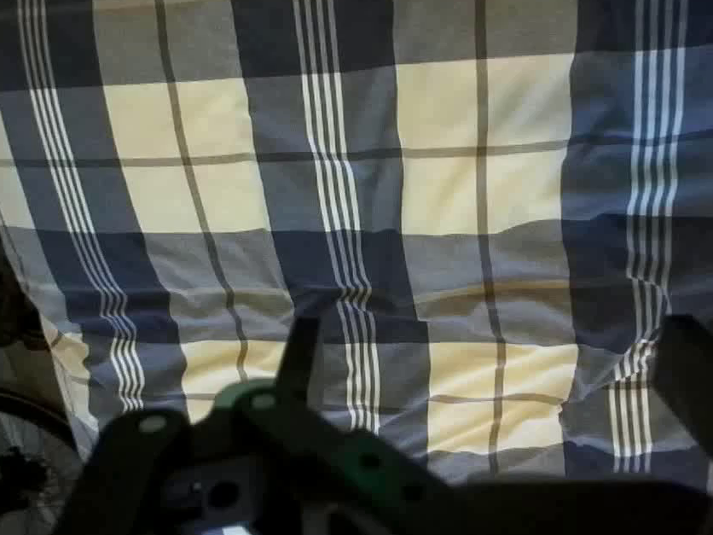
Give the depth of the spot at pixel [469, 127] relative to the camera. 0.562 m
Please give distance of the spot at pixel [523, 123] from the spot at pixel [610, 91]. 0.076 m
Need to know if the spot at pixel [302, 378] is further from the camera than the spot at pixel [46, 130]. nope
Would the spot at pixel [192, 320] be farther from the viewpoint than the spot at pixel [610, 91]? yep
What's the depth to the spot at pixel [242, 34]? 0.595 m
